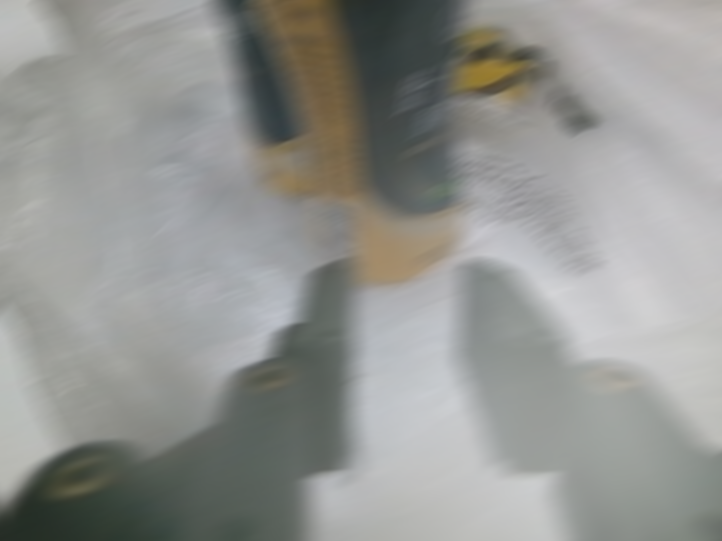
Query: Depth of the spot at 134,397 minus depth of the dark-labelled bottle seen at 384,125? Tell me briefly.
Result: Around 1.6 in deeper.
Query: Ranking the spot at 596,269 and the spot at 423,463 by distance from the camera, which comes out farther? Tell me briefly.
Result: The spot at 596,269, by depth.
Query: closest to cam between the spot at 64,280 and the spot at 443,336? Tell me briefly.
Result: The spot at 443,336, by the look of it.
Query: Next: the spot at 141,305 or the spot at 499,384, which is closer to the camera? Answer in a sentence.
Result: That's the spot at 499,384.
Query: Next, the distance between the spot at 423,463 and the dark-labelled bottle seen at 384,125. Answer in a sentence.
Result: It's about 4.1 in.
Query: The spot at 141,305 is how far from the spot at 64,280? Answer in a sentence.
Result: It's about 1.6 in.
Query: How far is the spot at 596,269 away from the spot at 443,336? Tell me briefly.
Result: About 2.7 in, straight-line.
